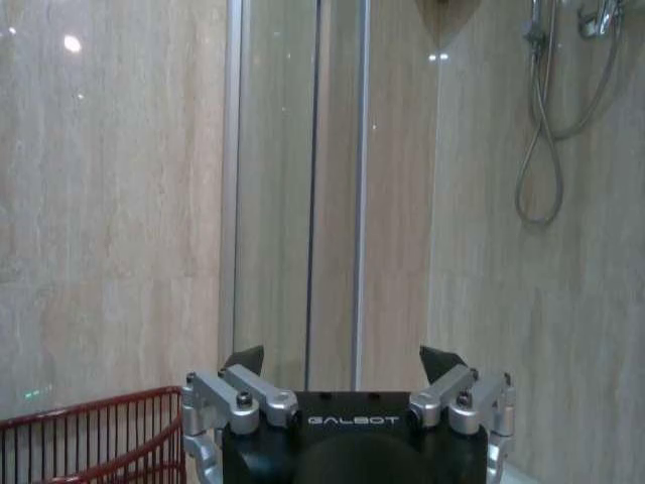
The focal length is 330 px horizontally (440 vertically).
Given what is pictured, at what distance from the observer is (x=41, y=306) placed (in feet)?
2.20

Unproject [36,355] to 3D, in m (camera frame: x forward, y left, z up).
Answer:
(0.669, 0.590, -0.171)

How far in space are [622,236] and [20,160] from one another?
141.3 cm

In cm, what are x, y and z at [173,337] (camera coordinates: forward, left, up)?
(80.9, 37.3, -17.2)

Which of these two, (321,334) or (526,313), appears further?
(526,313)

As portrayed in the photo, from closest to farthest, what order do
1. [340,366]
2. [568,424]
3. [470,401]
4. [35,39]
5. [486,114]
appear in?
[470,401] → [340,366] → [35,39] → [568,424] → [486,114]

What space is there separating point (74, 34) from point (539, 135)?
1.25m

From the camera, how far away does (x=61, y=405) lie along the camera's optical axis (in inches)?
27.37

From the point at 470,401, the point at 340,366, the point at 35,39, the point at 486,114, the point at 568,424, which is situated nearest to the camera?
the point at 470,401

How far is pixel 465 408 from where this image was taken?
131mm

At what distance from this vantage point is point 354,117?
0.51 metres

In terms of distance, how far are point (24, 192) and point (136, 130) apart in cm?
22.5

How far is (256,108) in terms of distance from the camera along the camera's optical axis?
866mm

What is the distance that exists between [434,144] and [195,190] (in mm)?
947

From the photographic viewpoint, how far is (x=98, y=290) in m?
0.72

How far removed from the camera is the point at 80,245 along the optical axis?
2.295 ft

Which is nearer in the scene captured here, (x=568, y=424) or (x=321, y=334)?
(x=321, y=334)

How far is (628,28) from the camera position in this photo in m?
0.87

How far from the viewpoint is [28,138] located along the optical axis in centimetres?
64.9

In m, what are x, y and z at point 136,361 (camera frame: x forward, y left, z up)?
(0.767, 0.442, -0.206)

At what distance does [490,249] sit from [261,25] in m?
0.91

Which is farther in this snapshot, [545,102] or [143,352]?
[545,102]

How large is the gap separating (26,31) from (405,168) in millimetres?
1078
